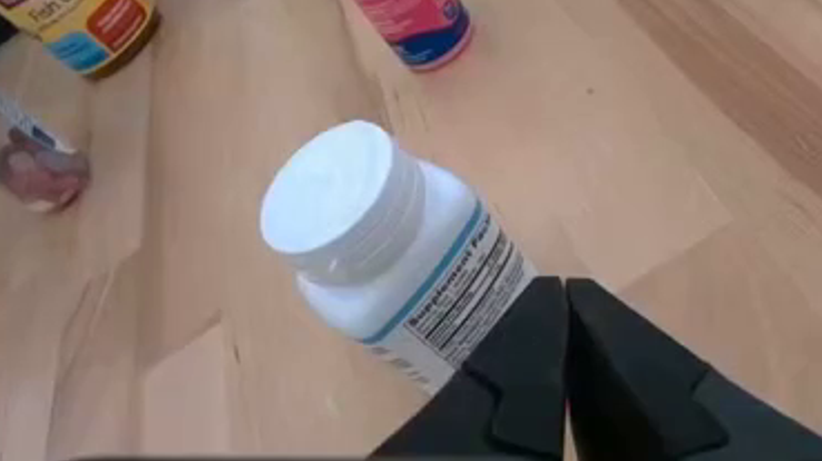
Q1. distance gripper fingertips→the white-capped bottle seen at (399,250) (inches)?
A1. About 2.9 inches

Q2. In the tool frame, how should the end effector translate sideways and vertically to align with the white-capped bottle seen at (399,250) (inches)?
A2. Left: 1.4 inches; down: 0.8 inches

